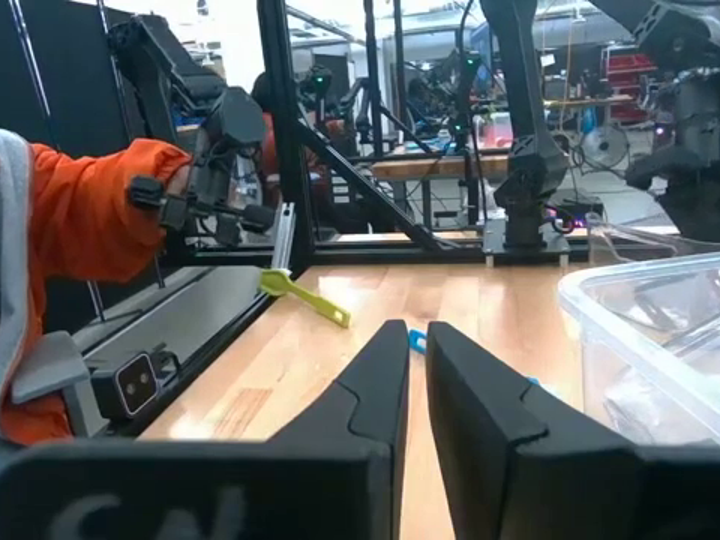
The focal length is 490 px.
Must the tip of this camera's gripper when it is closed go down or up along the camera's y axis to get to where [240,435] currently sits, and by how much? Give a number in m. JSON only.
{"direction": "down", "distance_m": 0.120}

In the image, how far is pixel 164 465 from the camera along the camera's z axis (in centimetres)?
3.5

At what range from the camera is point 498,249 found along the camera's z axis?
0.771m

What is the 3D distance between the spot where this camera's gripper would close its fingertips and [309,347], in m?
0.470

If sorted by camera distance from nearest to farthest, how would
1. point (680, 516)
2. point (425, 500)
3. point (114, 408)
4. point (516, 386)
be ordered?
point (680, 516) → point (516, 386) → point (425, 500) → point (114, 408)

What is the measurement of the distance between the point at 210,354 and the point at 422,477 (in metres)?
0.306

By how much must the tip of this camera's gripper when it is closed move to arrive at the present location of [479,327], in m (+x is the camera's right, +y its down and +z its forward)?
(0.128, 0.050, 0.463)

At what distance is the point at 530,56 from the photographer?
2.159 ft

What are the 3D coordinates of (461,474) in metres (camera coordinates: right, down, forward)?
(0.017, 0.035, 0.082)

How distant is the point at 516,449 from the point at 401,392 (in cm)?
2.1

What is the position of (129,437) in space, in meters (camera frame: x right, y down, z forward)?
(-0.199, 0.144, 0.423)

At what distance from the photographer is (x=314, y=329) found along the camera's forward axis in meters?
0.615

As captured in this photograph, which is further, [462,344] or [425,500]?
[425,500]

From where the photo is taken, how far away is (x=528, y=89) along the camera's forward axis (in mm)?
664

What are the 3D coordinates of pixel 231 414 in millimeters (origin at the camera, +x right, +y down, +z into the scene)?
(-116, 131, 443)

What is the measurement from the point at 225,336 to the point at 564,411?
58.0cm

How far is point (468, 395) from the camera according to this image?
0.249 ft

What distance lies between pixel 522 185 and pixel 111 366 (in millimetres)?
574

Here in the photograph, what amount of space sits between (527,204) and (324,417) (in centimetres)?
71.3

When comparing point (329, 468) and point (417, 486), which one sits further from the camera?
point (417, 486)

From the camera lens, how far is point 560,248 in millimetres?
739

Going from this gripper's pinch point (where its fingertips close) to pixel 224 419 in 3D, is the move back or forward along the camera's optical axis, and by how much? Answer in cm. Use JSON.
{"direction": "forward", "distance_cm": 33.0}

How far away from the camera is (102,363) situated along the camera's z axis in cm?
44.8

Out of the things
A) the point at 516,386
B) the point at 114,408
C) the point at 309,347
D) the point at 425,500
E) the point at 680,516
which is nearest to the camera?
the point at 680,516

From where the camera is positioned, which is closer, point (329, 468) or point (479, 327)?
point (329, 468)

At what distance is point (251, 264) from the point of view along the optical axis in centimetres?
95.9

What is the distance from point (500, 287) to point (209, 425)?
43.5cm
